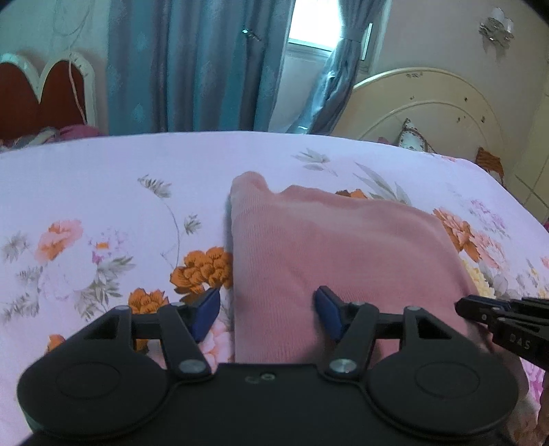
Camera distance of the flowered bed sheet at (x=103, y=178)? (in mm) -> Approx. 272mm.
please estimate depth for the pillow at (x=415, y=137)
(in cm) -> Approx. 119cm.
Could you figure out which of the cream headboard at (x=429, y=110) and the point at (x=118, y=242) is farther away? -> The cream headboard at (x=429, y=110).
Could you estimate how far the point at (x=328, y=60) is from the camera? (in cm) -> Approx. 103cm.
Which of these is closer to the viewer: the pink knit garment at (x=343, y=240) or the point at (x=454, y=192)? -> The pink knit garment at (x=343, y=240).
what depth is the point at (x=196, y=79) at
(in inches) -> Approx. 39in.
